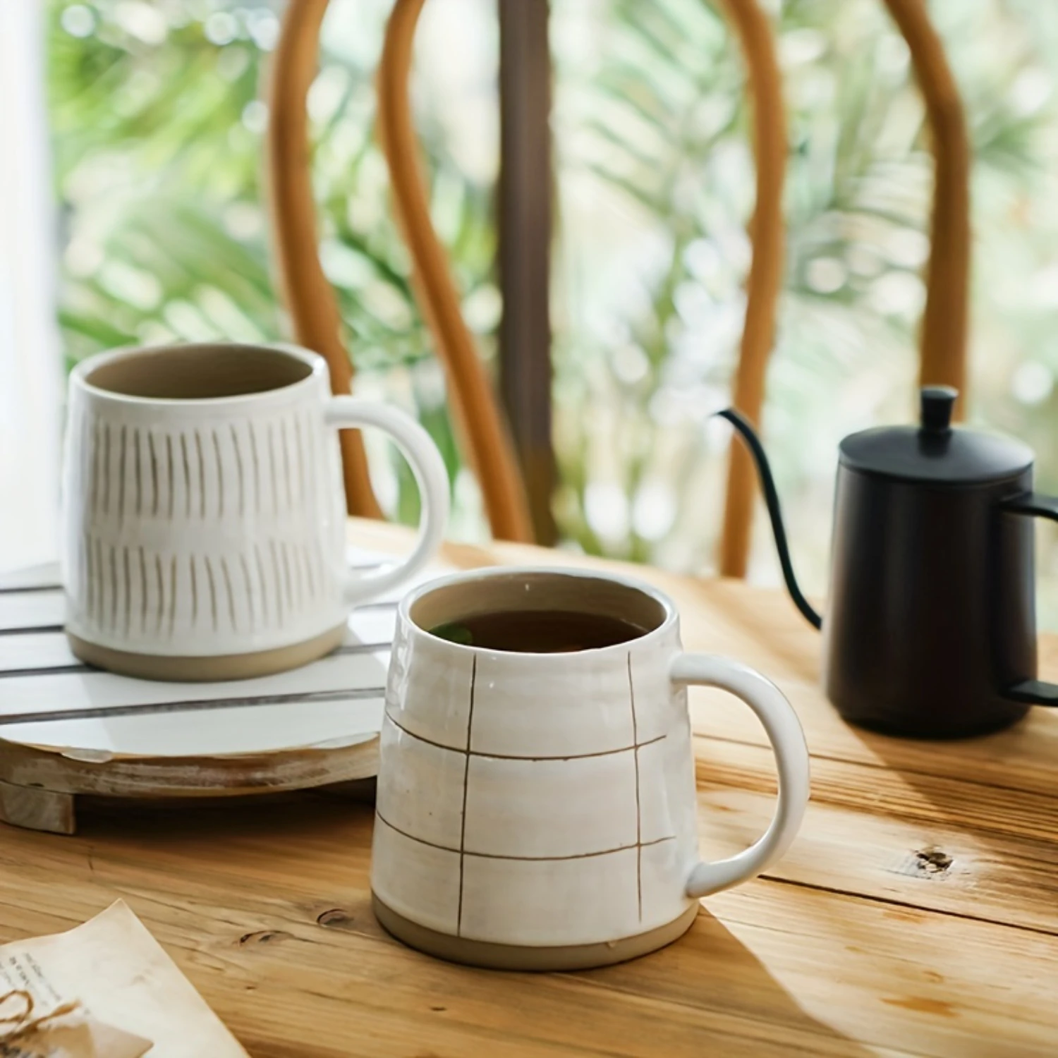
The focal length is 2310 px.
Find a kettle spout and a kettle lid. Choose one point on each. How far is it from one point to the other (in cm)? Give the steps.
Kettle spout: pixel (771, 511), depth ≈ 93.1 cm
Kettle lid: pixel (935, 448), depth ≈ 84.9 cm
Gap across the image ≈ 5.6 cm
Depth gap = 93.1 − 84.9 = 8.2 cm
Straight-line distance = √(gap across the image² + depth gap²) = √(5.6² + 8.2²) = 9.9 cm
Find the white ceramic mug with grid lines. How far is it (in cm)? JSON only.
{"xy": [556, 779], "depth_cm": 68.8}
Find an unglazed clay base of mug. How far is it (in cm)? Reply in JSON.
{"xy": [527, 953], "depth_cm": 70.4}
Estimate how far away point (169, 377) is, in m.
0.904
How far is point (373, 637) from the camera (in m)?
0.903
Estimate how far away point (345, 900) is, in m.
0.758
